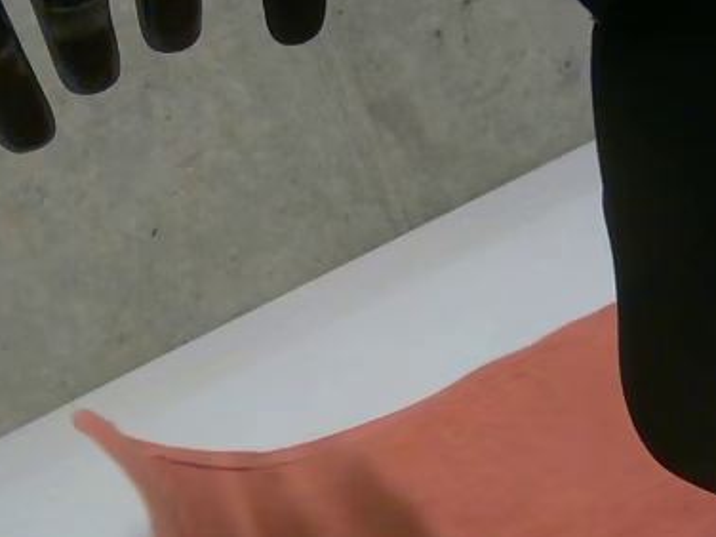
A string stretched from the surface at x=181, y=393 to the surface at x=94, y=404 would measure 108 millimetres.
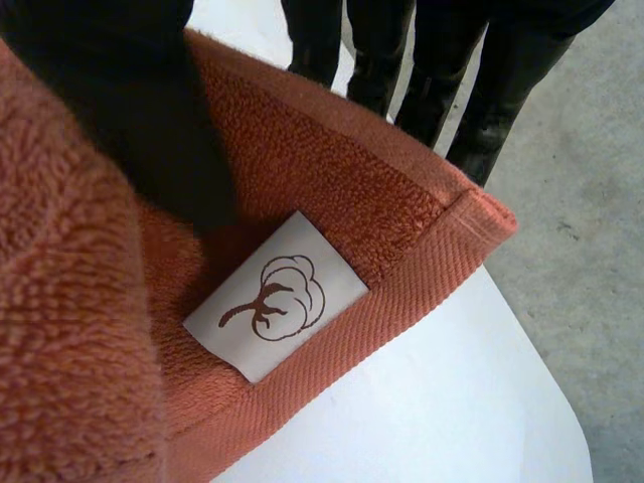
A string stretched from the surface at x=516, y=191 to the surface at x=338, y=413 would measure 416 millimetres.
